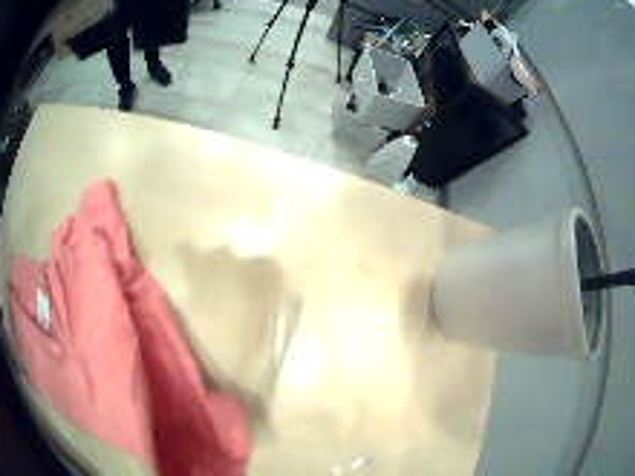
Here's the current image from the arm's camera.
Input: Which is the more distant of the point at (376, 373) and the point at (226, 90)?
Output: the point at (226, 90)
Input: What distance is the point at (353, 148) from the camera at (millimetres)? No need to be exact.
Output: 1168 millimeters
Input: Of the point at (243, 393) and the point at (252, 67), which sits deeper in the scene?
Output: the point at (252, 67)
